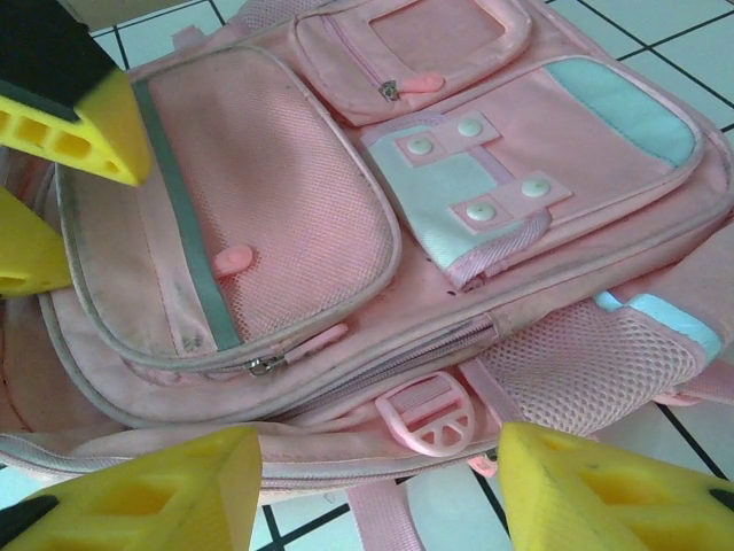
- From the camera's point of view, which way should the gripper move to get away from the round snap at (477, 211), left or right?
1. right 2. left
- 2. left
- Relative to the round snap, is a rightward gripper move in the camera view a move away from or toward it?
1. toward 2. away from
- 1. toward
